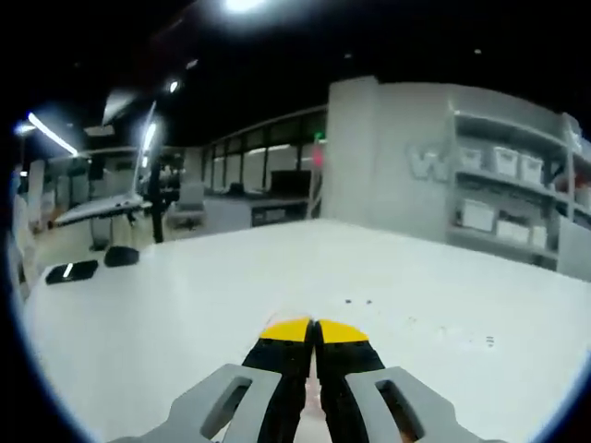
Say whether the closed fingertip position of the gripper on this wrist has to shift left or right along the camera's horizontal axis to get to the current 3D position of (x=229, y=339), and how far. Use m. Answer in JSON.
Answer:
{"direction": "left", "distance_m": 0.100}

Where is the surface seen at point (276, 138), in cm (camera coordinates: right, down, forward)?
(-68.0, -191.4, 381.5)

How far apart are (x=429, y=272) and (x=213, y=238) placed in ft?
2.00

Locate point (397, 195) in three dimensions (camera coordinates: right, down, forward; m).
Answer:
(1.131, -0.429, 2.290)

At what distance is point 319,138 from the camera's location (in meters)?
3.31

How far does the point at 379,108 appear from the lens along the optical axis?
7.216 ft

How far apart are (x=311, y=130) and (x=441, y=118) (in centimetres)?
232.4

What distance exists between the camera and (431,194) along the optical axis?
2.04m

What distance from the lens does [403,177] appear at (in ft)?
7.28

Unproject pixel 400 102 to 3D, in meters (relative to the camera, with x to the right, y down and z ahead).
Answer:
(1.246, -1.715, 2.045)

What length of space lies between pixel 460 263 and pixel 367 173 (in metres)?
2.10

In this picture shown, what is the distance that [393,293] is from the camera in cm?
30.6

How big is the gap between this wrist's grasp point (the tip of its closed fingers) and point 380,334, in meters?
0.14

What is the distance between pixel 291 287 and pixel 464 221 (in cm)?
203.1

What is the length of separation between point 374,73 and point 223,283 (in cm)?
308.8

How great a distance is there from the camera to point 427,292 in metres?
0.31

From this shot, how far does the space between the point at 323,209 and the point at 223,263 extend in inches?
95.30

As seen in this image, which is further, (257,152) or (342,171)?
(257,152)

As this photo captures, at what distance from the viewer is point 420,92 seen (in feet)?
6.06

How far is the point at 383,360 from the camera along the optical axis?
0.534ft

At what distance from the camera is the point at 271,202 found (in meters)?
2.23

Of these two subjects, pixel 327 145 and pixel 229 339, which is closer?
pixel 229 339

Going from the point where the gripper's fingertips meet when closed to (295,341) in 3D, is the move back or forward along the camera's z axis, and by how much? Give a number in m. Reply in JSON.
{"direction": "back", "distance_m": 0.047}

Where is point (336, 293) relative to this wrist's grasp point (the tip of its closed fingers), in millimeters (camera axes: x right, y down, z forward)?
(35, 52, 180)

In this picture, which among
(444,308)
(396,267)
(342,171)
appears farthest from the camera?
(342,171)

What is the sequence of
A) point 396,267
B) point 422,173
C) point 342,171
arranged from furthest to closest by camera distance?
point 342,171, point 422,173, point 396,267

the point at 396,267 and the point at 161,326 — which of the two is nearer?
the point at 161,326
